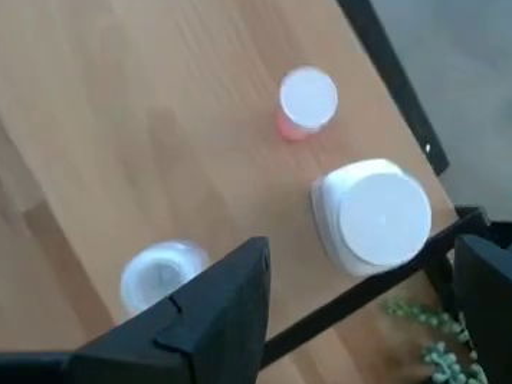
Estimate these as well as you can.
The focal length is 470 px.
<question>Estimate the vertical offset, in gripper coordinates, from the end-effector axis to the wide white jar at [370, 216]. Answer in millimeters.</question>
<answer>24 millimeters down</answer>
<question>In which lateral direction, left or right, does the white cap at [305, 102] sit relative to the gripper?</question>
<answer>left</answer>
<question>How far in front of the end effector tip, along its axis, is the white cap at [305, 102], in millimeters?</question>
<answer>112 millimeters</answer>
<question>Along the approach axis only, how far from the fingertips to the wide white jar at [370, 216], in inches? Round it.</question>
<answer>3 inches</answer>
